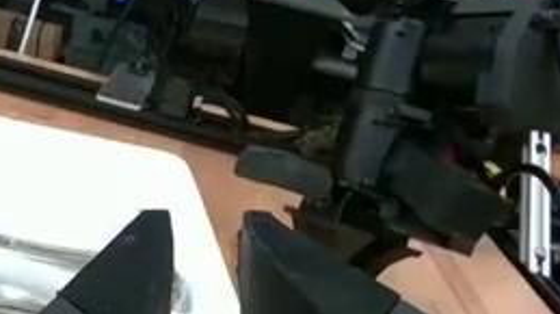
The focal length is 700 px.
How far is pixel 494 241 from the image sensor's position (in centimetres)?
75.9

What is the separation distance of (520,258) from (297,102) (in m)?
0.555

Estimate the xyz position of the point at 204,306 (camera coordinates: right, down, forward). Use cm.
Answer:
(-4.5, 8.7, 41.1)

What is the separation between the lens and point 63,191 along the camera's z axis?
1.611 feet

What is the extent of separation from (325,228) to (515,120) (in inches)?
4.97

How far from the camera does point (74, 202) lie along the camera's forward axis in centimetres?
49.2

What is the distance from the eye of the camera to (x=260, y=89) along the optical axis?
1196 mm

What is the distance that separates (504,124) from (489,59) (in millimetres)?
36

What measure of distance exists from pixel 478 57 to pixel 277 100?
0.802 m

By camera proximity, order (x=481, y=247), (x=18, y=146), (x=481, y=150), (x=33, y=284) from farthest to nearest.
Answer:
(x=481, y=247), (x=18, y=146), (x=481, y=150), (x=33, y=284)

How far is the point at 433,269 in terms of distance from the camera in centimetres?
64.0

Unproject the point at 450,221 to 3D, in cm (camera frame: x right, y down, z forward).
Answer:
(9.4, 3.7, 43.3)

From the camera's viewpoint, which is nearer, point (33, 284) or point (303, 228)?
point (33, 284)

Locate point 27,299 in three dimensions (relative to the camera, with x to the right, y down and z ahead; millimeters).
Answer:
(-135, 78, 361)

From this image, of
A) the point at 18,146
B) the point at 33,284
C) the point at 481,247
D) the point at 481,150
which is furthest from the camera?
the point at 481,247

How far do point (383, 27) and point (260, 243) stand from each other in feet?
1.268

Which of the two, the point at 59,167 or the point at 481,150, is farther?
the point at 59,167

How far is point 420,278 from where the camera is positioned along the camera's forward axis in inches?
24.25

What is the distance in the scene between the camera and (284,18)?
1152mm

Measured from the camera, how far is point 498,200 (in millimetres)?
435

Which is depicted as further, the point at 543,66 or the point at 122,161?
the point at 122,161

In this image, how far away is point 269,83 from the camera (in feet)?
3.920

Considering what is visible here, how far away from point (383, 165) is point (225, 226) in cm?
18.6
